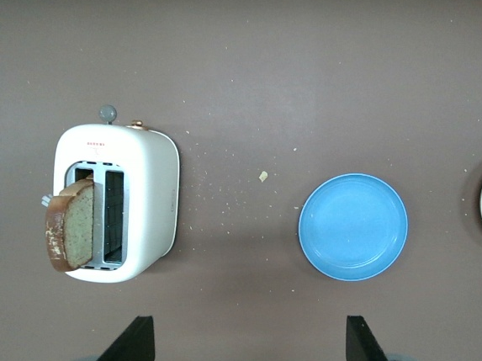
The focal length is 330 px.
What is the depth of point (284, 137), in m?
0.591
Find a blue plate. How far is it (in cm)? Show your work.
Pixel: (354, 217)
Opposite edges: (299, 227), (407, 227)
Size in pixels = 407 - 299 = 108 px
Physical size ~ 19.7 cm
Depth = focal length * physical size / size in pixels = 330 * 19.7 / 108 = 60.2 cm
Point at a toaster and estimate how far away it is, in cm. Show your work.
Pixel: (131, 160)
Opposite edges: (116, 125), (116, 281)
Size in pixels = 281 - 125 = 156 px
Physical size ~ 21.5 cm
Depth = focal length * physical size / size in pixels = 330 * 21.5 / 156 = 45.5 cm
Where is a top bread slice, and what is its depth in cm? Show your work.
Pixel: (70, 210)
Opposite edges: (68, 270), (70, 185)
Size in pixels = sqrt((70 - 68)**2 + (270 - 185)**2) = 85 px
Physical size ~ 10.4 cm
Depth = focal length * physical size / size in pixels = 330 * 10.4 / 85 = 40.4 cm
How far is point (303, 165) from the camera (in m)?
0.597
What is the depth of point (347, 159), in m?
0.596
